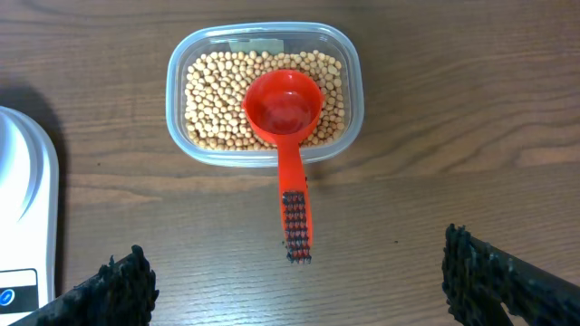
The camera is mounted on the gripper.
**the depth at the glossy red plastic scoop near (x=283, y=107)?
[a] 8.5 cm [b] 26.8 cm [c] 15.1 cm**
[b] 26.8 cm

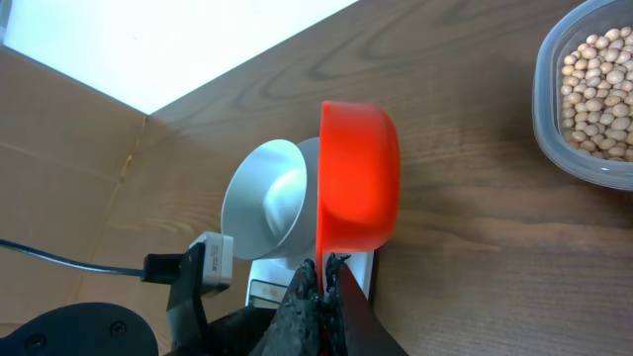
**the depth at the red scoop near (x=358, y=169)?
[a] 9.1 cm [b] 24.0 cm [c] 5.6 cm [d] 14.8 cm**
[a] 9.1 cm

